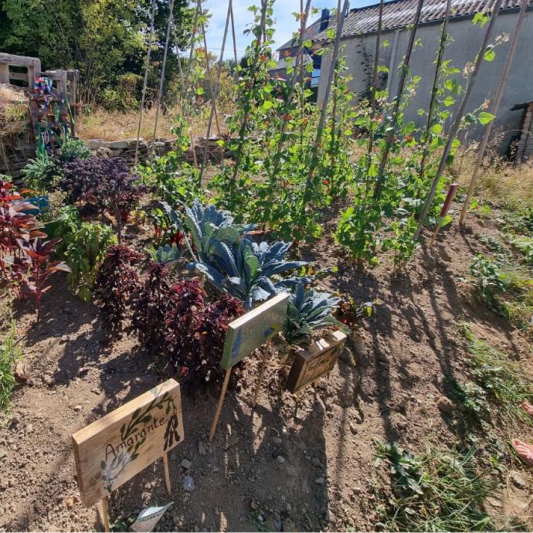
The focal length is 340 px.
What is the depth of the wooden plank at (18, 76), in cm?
465.6
